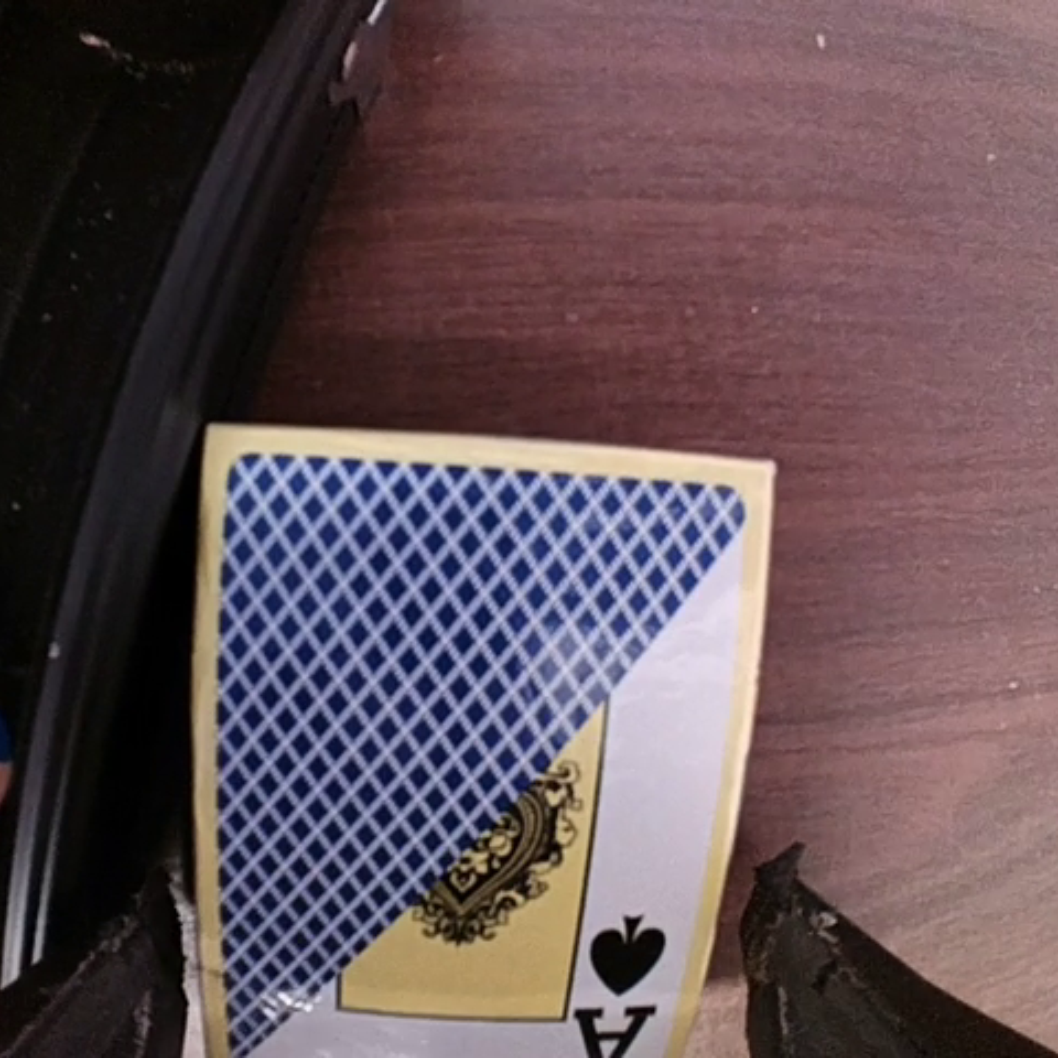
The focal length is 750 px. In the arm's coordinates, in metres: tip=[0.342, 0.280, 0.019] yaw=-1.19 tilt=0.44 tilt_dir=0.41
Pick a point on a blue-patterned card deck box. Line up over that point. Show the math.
Blue-patterned card deck box: pixel (461, 728)
Where the gripper would land: (461, 924)
Error right in the picture ≈ 0.001 m
Error up in the picture ≈ 0.032 m
Picture right, in the arm's axes = (cos(yaw), sin(yaw)) = (cos(-1.19), sin(-1.19)) = (0.372, -0.928)
Picture up, in the arm's axes = (-sin(yaw), cos(yaw)) = (0.928, 0.372)
Move = error right × picture right + error up × picture up = 0.001 × (0.372, -0.928) + 0.032 × (0.928, 0.372) = (0.030, 0.011) m
New position = tip + move = (0.342, 0.280) + (0.030, 0.011) = (0.372, 0.291) m
Distance to move = √(0.030² + 0.011²) = 0.032 m
Lined up before the move (within 0.02 m)? 0.032 ≥ 0.02, so no
